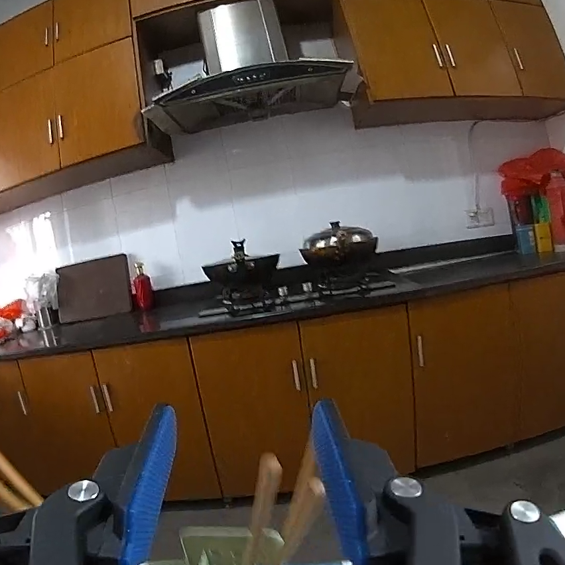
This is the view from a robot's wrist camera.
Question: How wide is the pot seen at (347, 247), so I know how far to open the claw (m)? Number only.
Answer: 0.16

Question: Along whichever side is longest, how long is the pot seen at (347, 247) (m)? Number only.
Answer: 0.27

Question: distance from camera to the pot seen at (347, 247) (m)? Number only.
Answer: 1.44

